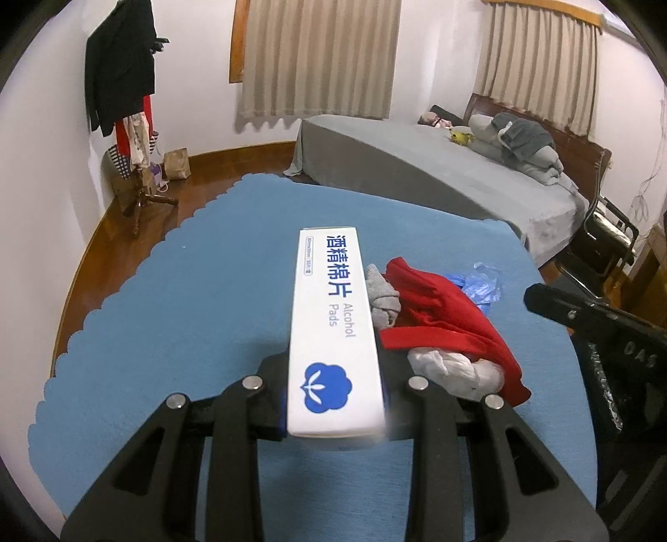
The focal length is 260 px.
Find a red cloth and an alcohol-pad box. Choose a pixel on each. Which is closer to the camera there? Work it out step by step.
Red cloth: at (438, 317), depth ≈ 20.1 cm
Alcohol-pad box: at (334, 386), depth ≈ 7.5 cm
Compare the depths: 7.5 < 20.1
Closer to the camera: alcohol-pad box
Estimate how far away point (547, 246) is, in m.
0.961
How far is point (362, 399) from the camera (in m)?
0.072
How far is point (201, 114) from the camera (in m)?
1.667
